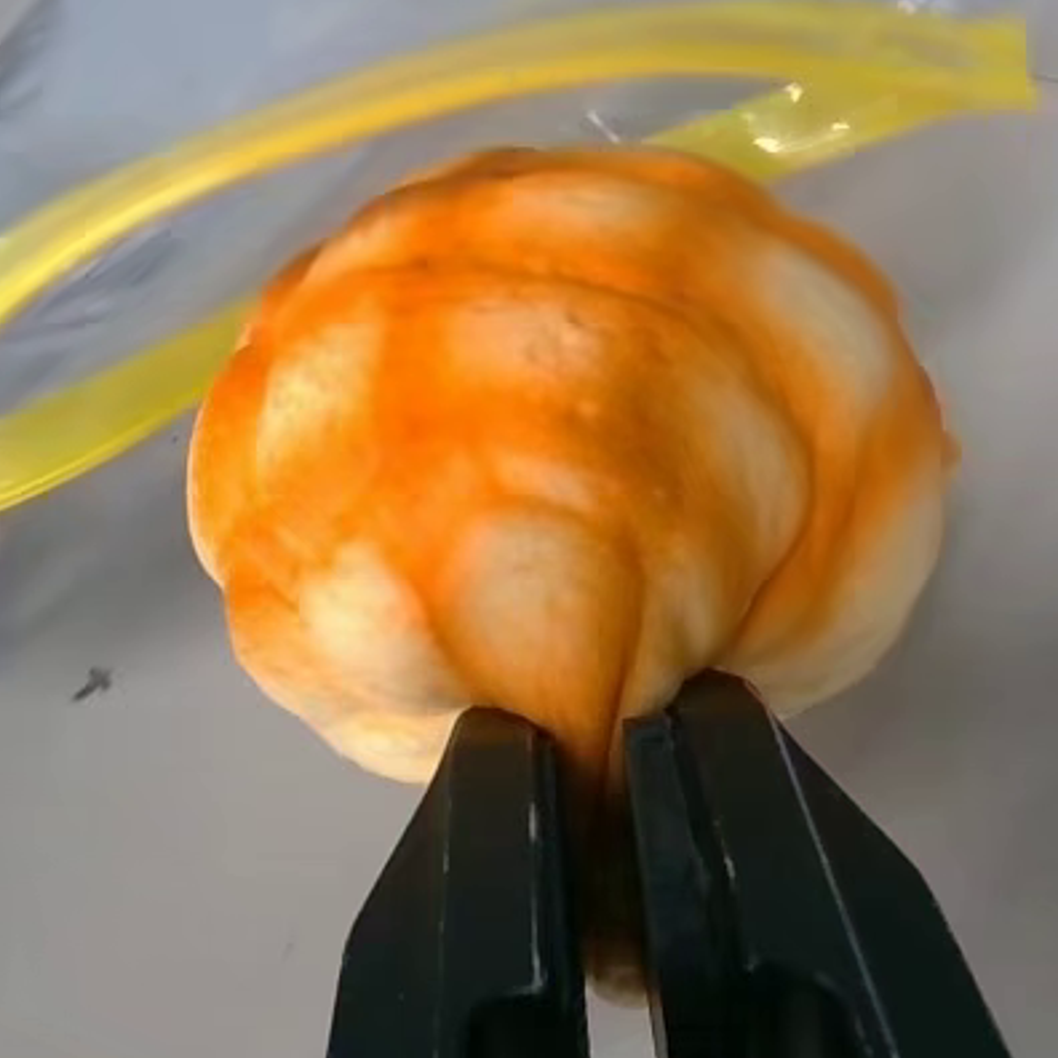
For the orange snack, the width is 6.7 centimeters.
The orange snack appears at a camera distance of 7.7 centimeters.
